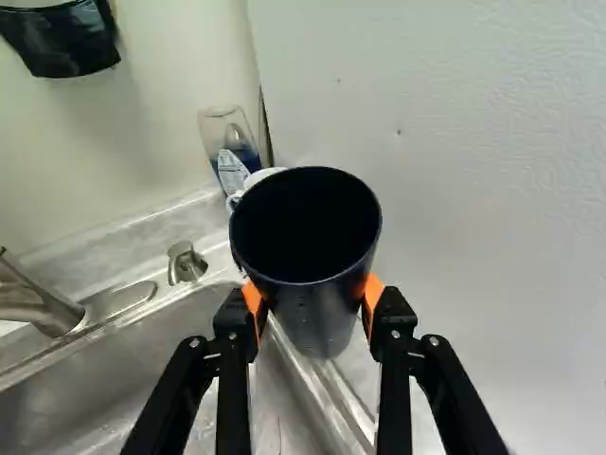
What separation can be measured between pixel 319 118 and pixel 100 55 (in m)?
0.244

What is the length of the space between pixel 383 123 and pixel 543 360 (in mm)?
229

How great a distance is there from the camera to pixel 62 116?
11.80 inches

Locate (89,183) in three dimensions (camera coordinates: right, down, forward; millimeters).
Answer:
(-361, -88, 358)

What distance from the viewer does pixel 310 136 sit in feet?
1.011

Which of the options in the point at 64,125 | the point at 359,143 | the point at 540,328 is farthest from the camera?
the point at 64,125

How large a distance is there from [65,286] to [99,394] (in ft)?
0.645

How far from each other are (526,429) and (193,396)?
0.961 feet

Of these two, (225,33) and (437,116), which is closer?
(437,116)

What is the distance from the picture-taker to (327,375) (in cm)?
28.5

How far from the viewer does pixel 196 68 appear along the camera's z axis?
0.353 metres

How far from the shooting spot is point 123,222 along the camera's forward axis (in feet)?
1.323

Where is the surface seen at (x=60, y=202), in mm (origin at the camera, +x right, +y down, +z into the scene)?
(-402, -56, 349)

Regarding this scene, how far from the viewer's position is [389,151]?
0.209 metres

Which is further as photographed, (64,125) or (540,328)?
(64,125)

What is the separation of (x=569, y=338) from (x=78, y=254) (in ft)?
2.045

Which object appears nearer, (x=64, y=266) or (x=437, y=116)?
(x=437, y=116)

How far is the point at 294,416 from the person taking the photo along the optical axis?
40.5 cm

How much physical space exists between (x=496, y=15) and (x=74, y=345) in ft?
1.908

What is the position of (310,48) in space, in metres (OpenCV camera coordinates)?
(-0.003, -0.204, 0.241)

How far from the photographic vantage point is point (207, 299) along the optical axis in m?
0.412

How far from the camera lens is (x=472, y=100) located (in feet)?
0.460

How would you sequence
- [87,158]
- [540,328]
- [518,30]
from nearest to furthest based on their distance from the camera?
[518,30] < [540,328] < [87,158]
